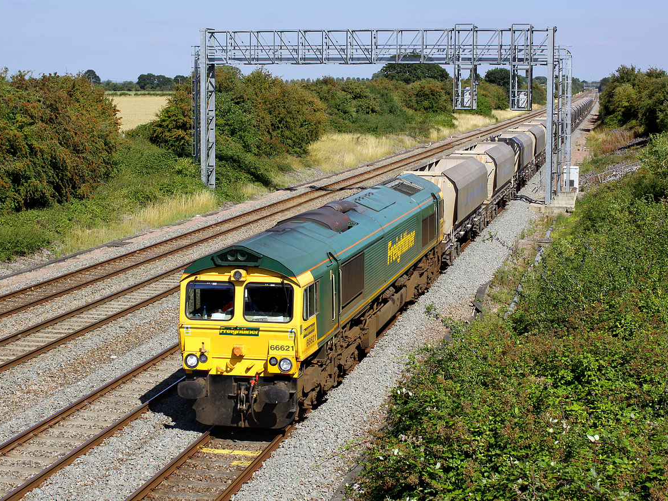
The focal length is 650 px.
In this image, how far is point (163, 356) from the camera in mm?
13189

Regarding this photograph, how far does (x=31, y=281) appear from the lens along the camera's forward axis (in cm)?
1843

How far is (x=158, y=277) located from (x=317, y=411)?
9.29 metres

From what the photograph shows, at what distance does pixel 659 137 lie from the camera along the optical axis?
83.2 ft

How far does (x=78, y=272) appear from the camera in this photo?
1930cm

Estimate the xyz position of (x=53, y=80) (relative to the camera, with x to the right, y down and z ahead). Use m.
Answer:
(-12.89, -7.81, 30.14)

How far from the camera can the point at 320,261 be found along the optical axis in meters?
10.4

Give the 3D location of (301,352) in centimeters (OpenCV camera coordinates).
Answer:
(-48, 150, 956)

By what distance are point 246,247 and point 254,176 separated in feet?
84.3

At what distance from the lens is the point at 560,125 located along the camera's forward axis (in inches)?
1181

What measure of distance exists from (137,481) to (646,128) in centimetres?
4913

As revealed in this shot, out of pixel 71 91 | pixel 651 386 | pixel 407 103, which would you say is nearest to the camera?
pixel 651 386

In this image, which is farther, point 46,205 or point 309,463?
point 46,205

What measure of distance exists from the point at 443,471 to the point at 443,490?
0.44 m

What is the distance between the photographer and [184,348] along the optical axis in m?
9.84

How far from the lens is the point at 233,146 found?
114ft

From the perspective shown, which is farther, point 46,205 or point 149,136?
point 149,136

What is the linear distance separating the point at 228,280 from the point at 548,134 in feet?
72.3

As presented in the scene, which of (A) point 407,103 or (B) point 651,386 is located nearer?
(B) point 651,386

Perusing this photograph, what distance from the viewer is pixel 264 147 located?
126ft

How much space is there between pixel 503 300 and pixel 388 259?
13.4 feet

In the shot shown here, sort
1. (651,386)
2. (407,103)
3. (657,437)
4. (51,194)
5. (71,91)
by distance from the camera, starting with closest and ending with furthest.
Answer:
(657,437)
(651,386)
(51,194)
(71,91)
(407,103)

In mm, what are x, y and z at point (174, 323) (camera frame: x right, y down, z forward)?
(-3772, 1717, 15479)
